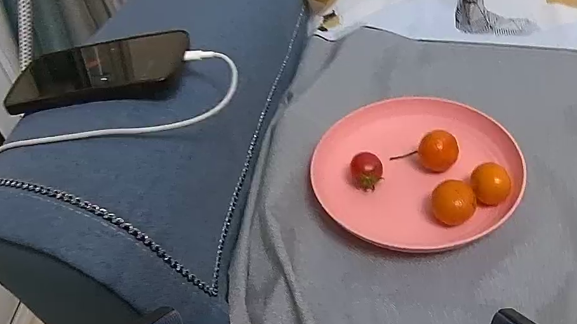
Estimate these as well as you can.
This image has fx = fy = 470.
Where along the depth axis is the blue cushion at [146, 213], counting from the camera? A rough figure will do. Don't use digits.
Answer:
eleven inches
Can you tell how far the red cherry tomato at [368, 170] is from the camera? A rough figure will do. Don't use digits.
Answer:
seventeen inches
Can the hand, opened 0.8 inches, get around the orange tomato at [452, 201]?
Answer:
nope
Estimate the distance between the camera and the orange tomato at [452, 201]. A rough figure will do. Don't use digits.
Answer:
fifteen inches
